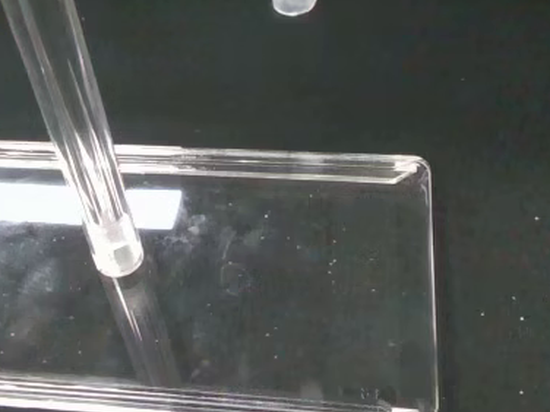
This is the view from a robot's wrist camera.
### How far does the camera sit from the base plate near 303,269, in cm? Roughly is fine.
Somewhere near 28 centimetres.

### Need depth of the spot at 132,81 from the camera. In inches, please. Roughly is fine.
It's 14 inches away.

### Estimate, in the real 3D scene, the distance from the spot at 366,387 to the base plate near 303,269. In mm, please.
Best guess: 43 millimetres.

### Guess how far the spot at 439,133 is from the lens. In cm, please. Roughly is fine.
32 centimetres from the camera.

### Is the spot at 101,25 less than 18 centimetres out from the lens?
No.

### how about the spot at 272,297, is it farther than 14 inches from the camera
No.

